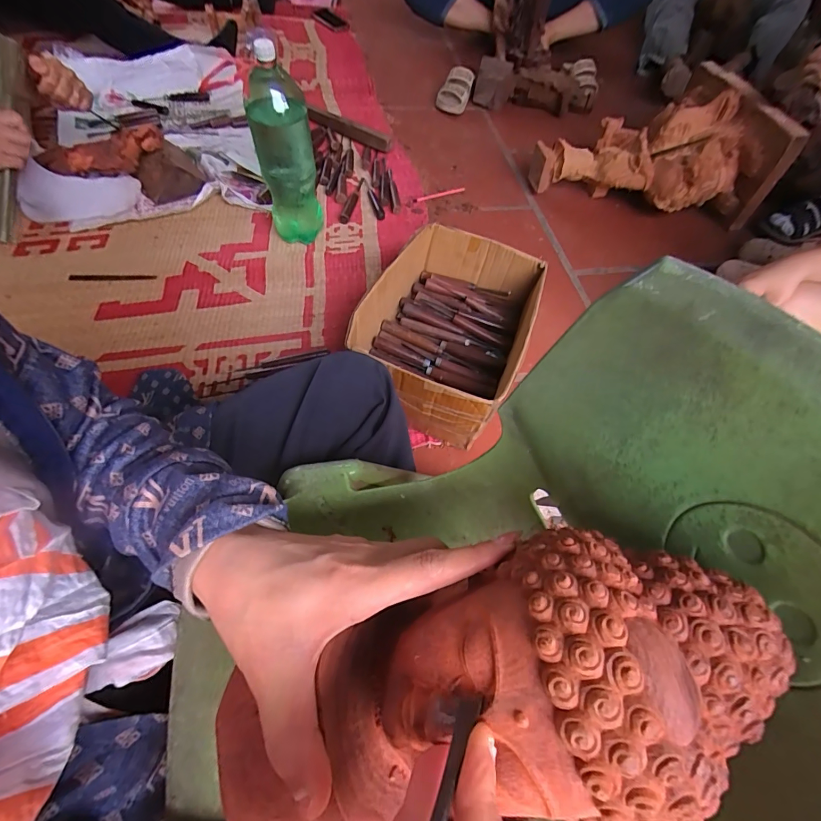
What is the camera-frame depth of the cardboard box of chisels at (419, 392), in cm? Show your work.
Edges: (490, 239), (411, 429)
True size parallel to the image plane ≈ 35.3 cm
Apparent size = √((490 - 411)² + (429 - 239)²) = 206 px
Focal length ≈ 390 px
Distance = focal length × true size / apparent size = 390 × 35.3 / 206 = 66.8 cm
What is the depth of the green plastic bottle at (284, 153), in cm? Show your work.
Edges: (257, 37), (309, 243)
True size parallel to the image plane ≈ 40.2 cm
Apparent size = √((309 - 257)² + (243 - 37)²) = 212 px
Distance = focal length × true size / apparent size = 390 × 40.2 / 212 = 74.0 cm
